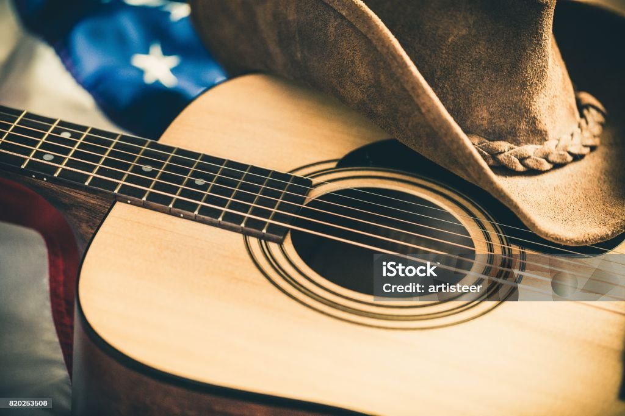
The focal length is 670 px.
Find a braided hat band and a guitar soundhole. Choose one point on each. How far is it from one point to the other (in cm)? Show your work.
Braided hat band: pixel (550, 147), depth ≈ 40.5 cm
Guitar soundhole: pixel (386, 229), depth ≈ 42.4 cm
Gap in the image plane ≈ 10.9 cm
Depth gap = 42.4 - 40.5 = 1.9 cm
Distance = sqrt(gap in the image plane^2 + depth gap^2) = sqrt(10.9^2 + 1.9^2) = 11.1 cm
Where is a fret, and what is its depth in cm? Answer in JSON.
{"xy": [274, 215], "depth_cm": 39.1}
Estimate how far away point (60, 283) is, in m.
0.462
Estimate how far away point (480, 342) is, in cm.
34.3
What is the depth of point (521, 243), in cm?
38.9
